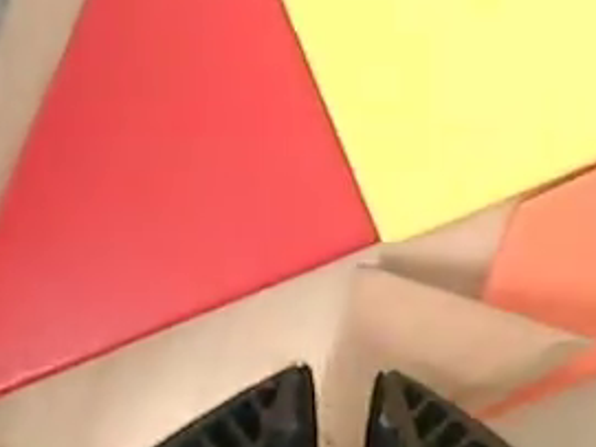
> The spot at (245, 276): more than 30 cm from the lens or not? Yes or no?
no
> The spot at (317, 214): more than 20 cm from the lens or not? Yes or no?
no
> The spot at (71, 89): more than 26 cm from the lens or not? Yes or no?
no
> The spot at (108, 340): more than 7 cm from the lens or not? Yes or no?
yes
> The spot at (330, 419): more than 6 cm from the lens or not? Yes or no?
yes
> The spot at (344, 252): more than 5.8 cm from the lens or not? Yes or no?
yes
